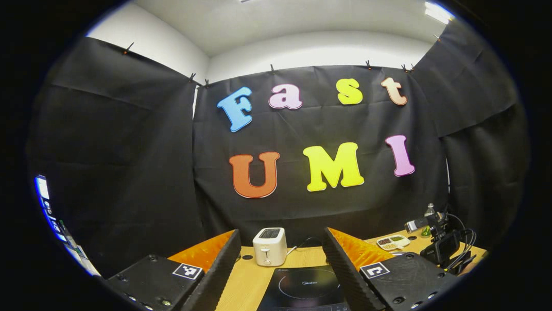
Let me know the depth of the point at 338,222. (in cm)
roughly 82.9 cm
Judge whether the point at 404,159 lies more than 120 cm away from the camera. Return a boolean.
false
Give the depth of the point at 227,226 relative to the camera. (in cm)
roughly 90.1 cm
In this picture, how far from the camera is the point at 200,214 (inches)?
roughly 36.9 in
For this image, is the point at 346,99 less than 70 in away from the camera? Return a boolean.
true
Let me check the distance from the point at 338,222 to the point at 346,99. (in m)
roughly 0.912 m
